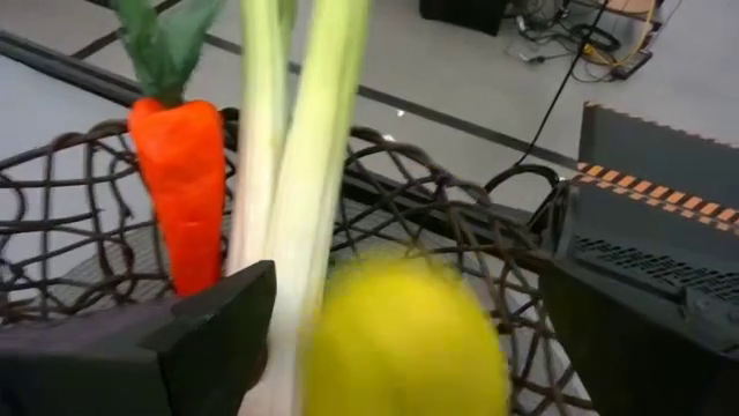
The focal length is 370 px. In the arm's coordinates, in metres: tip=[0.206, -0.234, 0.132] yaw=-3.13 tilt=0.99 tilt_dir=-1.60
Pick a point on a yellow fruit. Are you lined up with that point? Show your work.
Yellow fruit: pixel (404, 358)
Spot straight below the gripper: (391, 323)
Error right in the image ≈ 0.005 m
Error up in the image ≈ -0.013 m
Image right, in the arm's axes = (cos(yaw), sin(yaw)) = (cos(-3.13), sin(-3.13)) = (-1.000, -0.012)
Image up, in the arm's axes = (-sin(yaw), cos(yaw)) = (0.012, -1.000)
Move = error right × image right + error up × image up = 0.005 × (-1.000, -0.012) + (-0.013) × (0.012, -1.000) = (-0.005, 0.013) m
Target = tip + move = (0.206, -0.234) + (-0.005, 0.013) = (0.201, -0.221) m
Length of the move = √((-0.005)² + 0.013²) = 0.014 m
Lined up (within 0.02 m)? 0.014 < 0.02, so yes
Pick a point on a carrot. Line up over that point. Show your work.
Carrot: pixel (176, 127)
Spot straight below the gripper: (391, 323)
Error right in the image ≈ -0.089 m
Error up in the image ≈ 0.067 m
Image right, in the arm's axes = (cos(yaw), sin(yaw)) = (cos(-3.13), sin(-3.13)) = (-1.000, -0.012)
Image up, in the arm's axes = (-sin(yaw), cos(yaw)) = (0.012, -1.000)
Move = error right × image right + error up × image up = -0.089 × (-1.000, -0.012) + 0.067 × (0.012, -1.000) = (0.090, -0.066) m
Target = tip + move = (0.206, -0.234) + (0.090, -0.066) = (0.296, -0.300) m
Length of the move = √(0.090² + (-0.066)²) = 0.112 m
Lined up already (within 0.02 m)? 0.112 ≥ 0.02, so no
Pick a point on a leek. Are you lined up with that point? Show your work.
Leek: pixel (291, 171)
Spot straight below the gripper: (391, 323)
Error right in the image ≈ -0.042 m
Error up in the image ≈ 0.054 m
Image right, in the arm's axes = (cos(yaw), sin(yaw)) = (cos(-3.13), sin(-3.13)) = (-1.000, -0.012)
Image up, in the arm's axes = (-sin(yaw), cos(yaw)) = (0.012, -1.000)
Move = error right × image right + error up × image up = -0.042 × (-1.000, -0.012) + 0.054 × (0.012, -1.000) = (0.043, -0.053) m
Target = tip + move = (0.206, -0.234) + (0.043, -0.053) = (0.249, -0.287) m
Length of the move = √(0.043² + (-0.053)²) = 0.068 m
Lined up (within 0.02 m)? 0.068 ≥ 0.02, so no
